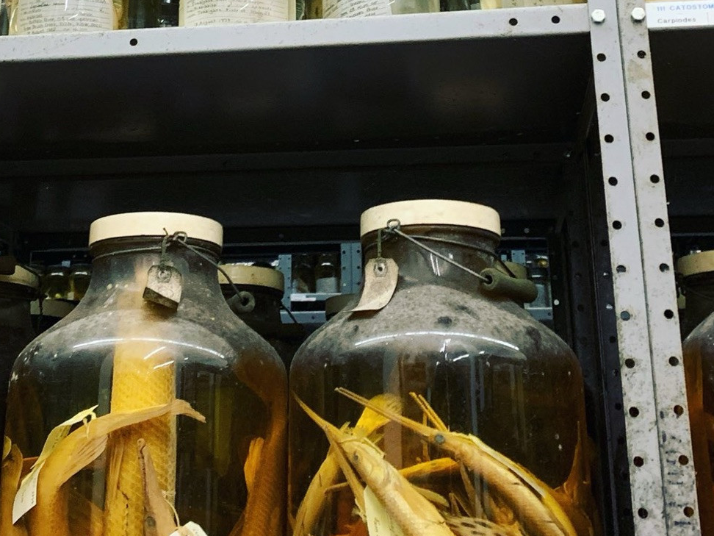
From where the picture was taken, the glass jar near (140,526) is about 108 centimeters away.
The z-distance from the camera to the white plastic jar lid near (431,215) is 118 centimeters.
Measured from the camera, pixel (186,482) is 111 centimeters away.
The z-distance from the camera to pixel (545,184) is 161 centimeters.
